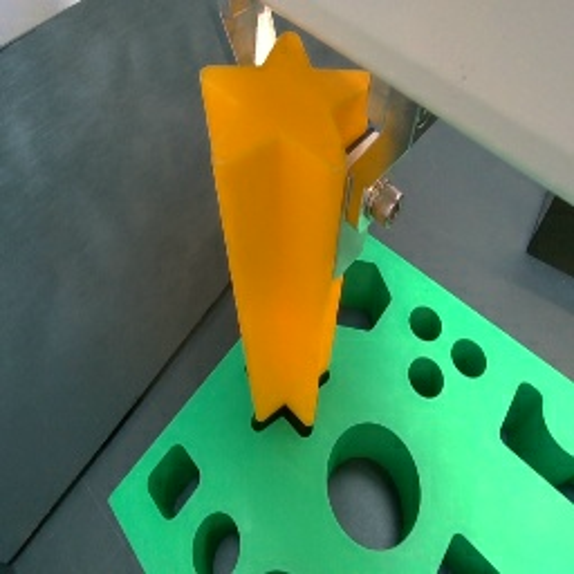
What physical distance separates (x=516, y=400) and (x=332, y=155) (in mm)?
210

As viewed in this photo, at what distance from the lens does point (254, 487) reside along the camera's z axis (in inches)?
7.95

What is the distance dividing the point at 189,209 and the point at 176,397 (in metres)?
0.12

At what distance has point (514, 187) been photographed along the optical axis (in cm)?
36.6

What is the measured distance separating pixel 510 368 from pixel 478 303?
9.1cm

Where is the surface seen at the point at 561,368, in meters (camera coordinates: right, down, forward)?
(0.220, 0.046, 0.271)

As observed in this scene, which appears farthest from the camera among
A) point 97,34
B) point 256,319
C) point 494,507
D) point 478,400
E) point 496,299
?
point 496,299

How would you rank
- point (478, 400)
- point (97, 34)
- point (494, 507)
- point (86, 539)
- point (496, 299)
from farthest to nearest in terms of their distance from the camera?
point (496, 299) > point (97, 34) > point (86, 539) > point (478, 400) > point (494, 507)

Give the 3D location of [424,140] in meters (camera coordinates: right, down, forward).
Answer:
(0.171, -0.133, 0.413)

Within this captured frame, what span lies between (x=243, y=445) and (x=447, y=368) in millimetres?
135

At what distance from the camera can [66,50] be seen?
262 mm

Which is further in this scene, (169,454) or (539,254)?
(539,254)

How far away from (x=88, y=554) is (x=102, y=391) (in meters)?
0.08

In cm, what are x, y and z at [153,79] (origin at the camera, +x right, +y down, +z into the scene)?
(-10.8, -13.4, 29.6)

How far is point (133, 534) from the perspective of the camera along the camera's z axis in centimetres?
19.5

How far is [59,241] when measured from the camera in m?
0.26

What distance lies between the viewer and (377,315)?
0.945 feet

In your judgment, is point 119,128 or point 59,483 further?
point 119,128

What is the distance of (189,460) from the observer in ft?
0.77

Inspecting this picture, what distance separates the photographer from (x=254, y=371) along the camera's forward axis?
0.564ft

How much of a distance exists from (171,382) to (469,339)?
0.23 metres

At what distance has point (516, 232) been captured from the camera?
338 millimetres

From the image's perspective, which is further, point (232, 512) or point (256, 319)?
point (232, 512)
